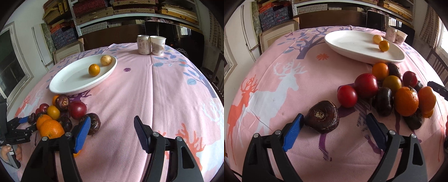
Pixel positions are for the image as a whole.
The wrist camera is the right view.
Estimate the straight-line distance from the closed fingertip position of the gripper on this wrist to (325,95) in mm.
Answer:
33

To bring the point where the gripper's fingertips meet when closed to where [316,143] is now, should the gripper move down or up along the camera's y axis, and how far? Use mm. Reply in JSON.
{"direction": "down", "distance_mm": 32}

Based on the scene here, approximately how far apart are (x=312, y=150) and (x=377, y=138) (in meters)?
0.08

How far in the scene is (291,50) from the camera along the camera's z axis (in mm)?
242

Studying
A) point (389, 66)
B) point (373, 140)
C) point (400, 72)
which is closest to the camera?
point (373, 140)

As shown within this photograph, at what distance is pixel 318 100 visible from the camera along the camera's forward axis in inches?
5.26

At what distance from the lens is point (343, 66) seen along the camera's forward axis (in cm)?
18.1

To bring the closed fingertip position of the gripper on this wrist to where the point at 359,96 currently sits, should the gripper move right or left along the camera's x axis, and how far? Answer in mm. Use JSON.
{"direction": "right", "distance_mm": 37}

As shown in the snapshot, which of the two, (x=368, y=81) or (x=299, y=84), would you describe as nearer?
(x=368, y=81)

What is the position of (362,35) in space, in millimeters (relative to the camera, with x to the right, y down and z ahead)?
(117, -239, 294)

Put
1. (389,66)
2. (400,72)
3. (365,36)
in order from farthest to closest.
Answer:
(365,36) > (400,72) > (389,66)

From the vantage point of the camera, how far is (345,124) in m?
0.11

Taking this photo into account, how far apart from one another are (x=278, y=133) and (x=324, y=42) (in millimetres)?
291

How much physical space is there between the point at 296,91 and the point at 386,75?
168 millimetres

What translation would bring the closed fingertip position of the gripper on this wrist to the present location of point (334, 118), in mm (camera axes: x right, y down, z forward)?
(0, -5, -35)

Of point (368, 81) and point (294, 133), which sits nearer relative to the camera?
point (294, 133)

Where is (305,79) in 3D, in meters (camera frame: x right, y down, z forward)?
(-0.056, -0.024, 0.159)

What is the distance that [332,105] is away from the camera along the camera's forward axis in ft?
0.34

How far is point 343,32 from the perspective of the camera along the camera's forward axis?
0.921 feet

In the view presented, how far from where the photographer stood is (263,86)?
0.479ft

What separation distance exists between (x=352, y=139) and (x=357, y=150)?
0.054 feet

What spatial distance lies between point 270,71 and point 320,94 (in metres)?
0.16

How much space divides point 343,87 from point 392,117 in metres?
0.10

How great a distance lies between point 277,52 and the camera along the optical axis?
9.52 inches

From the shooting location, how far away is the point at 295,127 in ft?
0.28

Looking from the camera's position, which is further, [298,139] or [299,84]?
[299,84]

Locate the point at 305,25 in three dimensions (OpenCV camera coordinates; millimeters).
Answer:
(-372, -850, 810)
